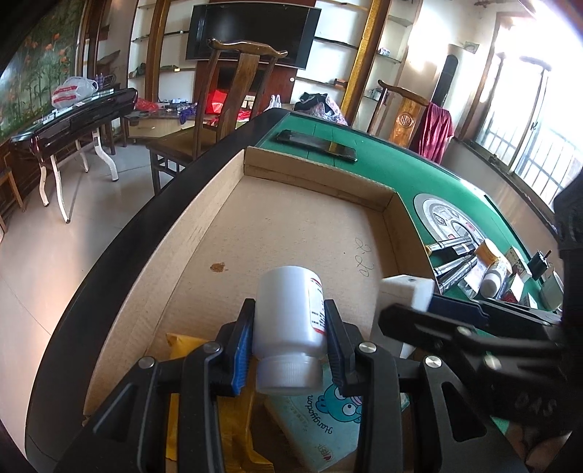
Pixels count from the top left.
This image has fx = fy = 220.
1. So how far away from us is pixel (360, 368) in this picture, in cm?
7.0 centimeters.
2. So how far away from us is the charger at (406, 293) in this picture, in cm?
10.2 centimeters.
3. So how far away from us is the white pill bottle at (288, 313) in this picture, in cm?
9.2 centimeters.
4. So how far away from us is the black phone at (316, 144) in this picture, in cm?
39.9 centimeters.
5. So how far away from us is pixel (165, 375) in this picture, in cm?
6.3 centimeters.
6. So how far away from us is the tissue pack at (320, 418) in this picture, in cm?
8.7 centimeters.
